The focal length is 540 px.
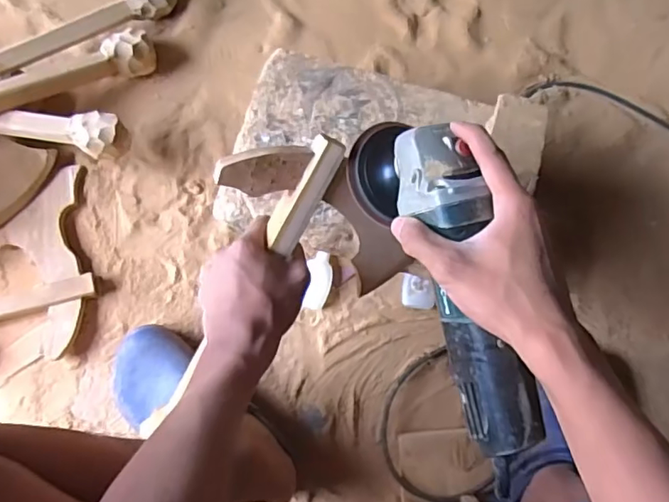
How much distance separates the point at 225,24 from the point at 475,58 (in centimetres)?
36.2

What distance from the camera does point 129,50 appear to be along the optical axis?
696 millimetres

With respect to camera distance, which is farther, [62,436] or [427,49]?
[427,49]

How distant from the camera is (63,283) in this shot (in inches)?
27.24

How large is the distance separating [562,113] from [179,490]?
69.7 centimetres

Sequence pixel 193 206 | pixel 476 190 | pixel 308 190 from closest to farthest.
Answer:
1. pixel 476 190
2. pixel 308 190
3. pixel 193 206

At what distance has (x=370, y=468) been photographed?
27.39 inches

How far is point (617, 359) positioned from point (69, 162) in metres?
0.786

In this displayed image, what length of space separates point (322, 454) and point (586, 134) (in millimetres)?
575

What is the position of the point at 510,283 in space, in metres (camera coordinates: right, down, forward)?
(0.113, 0.021, 0.343)

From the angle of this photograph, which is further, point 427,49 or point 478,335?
point 427,49

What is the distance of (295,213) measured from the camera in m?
0.470

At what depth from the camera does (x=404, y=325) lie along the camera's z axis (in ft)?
2.355

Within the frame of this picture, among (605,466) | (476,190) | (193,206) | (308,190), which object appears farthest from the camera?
(193,206)

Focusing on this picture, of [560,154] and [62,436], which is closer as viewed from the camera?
[62,436]

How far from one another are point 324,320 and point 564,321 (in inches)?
16.36

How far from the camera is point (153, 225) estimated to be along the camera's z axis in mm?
724

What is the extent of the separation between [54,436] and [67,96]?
0.535 meters

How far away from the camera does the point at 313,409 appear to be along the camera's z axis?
699 mm

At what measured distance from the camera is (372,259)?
0.524m

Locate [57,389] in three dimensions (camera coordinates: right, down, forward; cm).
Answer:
(-34.3, 17.1, 69.5)

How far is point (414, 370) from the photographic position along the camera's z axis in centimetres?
70.8

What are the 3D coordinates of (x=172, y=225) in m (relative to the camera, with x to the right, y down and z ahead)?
(-0.214, -0.034, 0.725)
